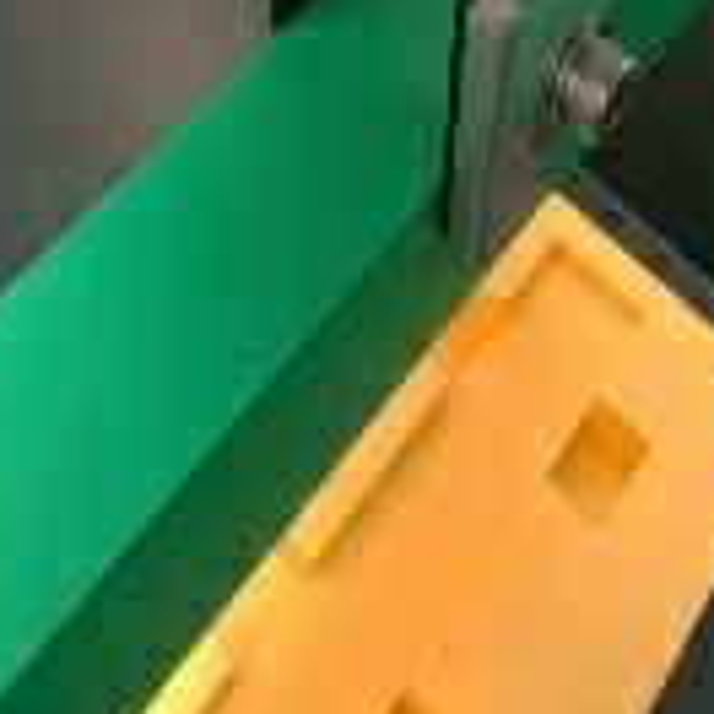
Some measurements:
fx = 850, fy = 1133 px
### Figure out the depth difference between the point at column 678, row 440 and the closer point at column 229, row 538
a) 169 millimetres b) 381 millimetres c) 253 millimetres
a

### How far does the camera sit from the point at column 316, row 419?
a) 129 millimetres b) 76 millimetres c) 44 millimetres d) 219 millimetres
a

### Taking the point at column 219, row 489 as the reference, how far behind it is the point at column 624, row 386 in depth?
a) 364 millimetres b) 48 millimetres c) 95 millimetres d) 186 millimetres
d

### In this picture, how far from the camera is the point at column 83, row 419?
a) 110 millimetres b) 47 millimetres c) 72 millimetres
a

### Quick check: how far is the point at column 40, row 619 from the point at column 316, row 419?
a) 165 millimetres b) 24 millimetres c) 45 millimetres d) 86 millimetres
c

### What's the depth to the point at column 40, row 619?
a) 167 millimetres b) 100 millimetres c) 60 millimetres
b

